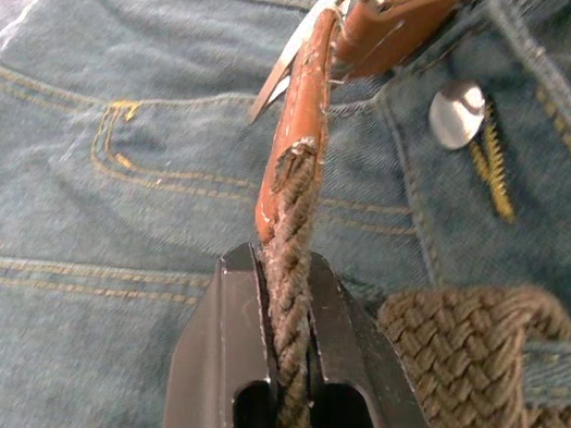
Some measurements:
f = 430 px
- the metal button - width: 1.4 centimeters.
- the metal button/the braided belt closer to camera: The braided belt.
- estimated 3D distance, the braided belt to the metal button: 7.4 centimeters.
